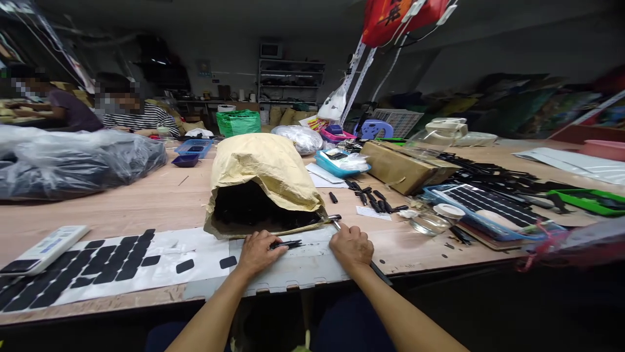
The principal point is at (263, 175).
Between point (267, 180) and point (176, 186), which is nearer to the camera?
point (267, 180)

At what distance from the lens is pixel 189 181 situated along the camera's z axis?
2.382 ft

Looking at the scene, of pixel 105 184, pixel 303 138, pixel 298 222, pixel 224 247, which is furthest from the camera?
pixel 303 138

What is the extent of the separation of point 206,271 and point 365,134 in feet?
6.68

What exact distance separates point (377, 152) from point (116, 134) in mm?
1301

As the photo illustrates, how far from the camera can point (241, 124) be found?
4.088 ft

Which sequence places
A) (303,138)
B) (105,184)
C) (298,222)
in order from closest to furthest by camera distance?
1. (298,222)
2. (105,184)
3. (303,138)

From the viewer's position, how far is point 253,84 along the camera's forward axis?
3793 millimetres

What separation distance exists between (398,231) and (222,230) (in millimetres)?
565

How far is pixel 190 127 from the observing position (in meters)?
2.86

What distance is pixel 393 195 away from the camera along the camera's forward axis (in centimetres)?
65.7

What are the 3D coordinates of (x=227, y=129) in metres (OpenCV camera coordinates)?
(-0.307, -0.516, 1.291)

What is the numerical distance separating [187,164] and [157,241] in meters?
0.54

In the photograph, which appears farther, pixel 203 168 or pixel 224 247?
pixel 203 168

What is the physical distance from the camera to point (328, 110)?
3.852ft

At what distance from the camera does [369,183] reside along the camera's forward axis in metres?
0.73

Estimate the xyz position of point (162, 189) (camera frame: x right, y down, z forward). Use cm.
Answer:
(-43.8, 8.0, 66.0)

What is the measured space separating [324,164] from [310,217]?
460 millimetres

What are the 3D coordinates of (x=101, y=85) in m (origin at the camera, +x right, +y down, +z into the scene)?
(-0.980, -0.723, 0.921)

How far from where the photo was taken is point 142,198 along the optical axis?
60.4cm

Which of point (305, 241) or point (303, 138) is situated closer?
point (305, 241)

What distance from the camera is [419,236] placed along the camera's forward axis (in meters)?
0.48

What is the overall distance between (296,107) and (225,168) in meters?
4.16
